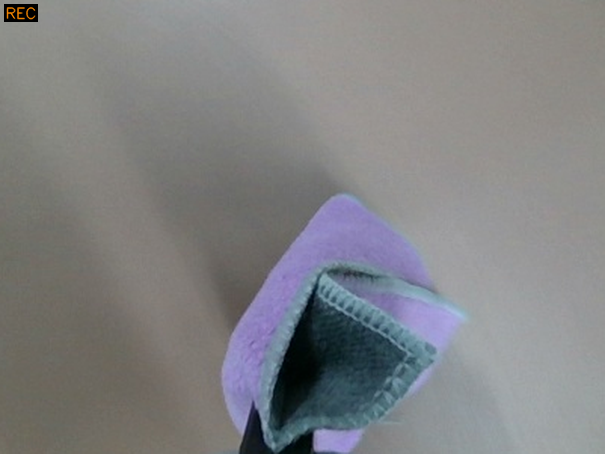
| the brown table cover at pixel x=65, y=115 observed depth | 17 in |
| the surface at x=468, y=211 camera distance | 15 in |
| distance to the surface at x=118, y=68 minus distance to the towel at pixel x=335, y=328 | 11 in |
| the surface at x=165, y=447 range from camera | 15 in |
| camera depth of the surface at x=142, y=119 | 16 in |
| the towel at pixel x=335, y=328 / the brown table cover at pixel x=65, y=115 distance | 14 in |
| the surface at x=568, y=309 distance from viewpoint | 14 in |
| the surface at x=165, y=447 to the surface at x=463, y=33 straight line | 13 in |
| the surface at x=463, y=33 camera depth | 16 in |
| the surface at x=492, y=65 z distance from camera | 15 in |
